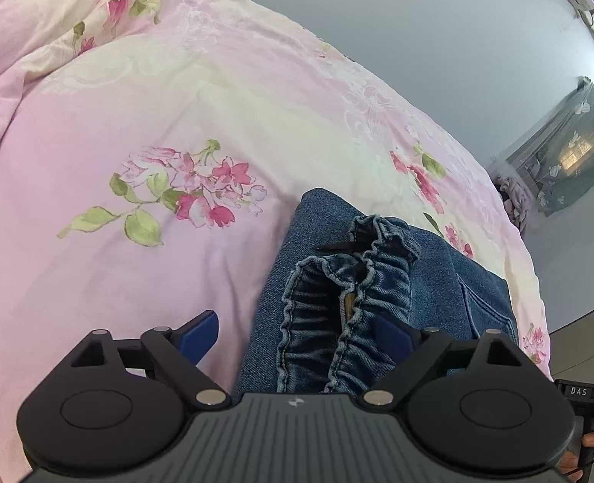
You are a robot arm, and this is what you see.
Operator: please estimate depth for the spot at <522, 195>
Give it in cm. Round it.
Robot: It's 147 cm away.
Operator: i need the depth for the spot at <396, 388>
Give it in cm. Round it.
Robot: The spot at <396, 388> sits about 6 cm away.
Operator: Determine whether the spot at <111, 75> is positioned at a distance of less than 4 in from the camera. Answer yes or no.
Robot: no
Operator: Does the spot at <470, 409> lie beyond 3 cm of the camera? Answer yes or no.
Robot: yes
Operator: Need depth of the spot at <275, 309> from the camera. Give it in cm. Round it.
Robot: Depth: 17 cm.
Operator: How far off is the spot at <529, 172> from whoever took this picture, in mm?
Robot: Estimated at 1566 mm.
